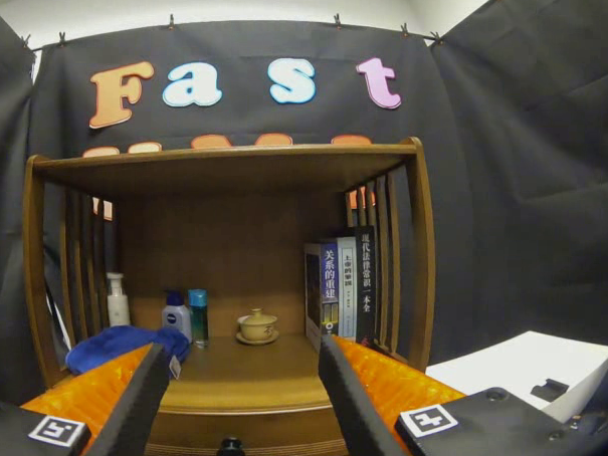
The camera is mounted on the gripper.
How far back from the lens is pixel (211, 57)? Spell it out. One thousand two hundred forty-nine millimetres.
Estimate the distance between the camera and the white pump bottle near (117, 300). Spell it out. Six hundred ten millimetres.
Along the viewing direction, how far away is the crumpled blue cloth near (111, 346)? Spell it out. Four hundred sixty-nine millimetres.
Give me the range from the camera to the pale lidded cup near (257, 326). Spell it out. Six hundred seventy-eight millimetres.
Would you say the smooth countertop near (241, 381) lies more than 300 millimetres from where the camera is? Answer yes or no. Yes.
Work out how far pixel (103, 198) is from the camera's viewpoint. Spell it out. Six hundred forty-six millimetres.
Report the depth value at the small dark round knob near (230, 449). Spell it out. Three hundred sixty-five millimetres.
